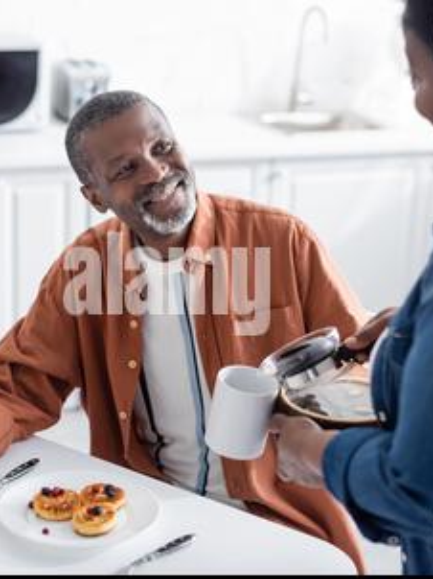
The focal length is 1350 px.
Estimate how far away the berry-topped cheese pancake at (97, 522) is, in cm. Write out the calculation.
Edges: (70, 521), (117, 520)
True span ≈ 5.6 cm
Apparent span = √((117 - 70)² + (521 - 520)²) = 47 px
Distance = focal length · true span / apparent span = 1350 · 5.6 / 47 = 160.9 cm
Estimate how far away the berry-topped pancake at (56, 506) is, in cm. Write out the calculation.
Edges: (28, 504), (76, 503)
True span ≈ 5.9 cm
Apparent span = √((76 - 28)² + (504 - 503)²) = 48 px
Distance = focal length · true span / apparent span = 1350 · 5.9 / 48 = 165.9 cm
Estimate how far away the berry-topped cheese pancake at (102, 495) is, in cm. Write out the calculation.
Edges: (79, 492), (125, 496)
True span ≈ 5.9 cm
Apparent span = √((125 - 79)² + (496 - 492)²) = 46 px
Distance = focal length · true span / apparent span = 1350 · 5.9 / 46 = 173.2 cm
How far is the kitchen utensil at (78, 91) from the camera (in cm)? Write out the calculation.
Edges: (67, 59), (67, 122)
True span ≈ 18.5 cm
Apparent span = 122 - 59 = 63 px
Distance = focal length · true span / apparent span = 1350 · 18.5 / 63 = 396.4 cm
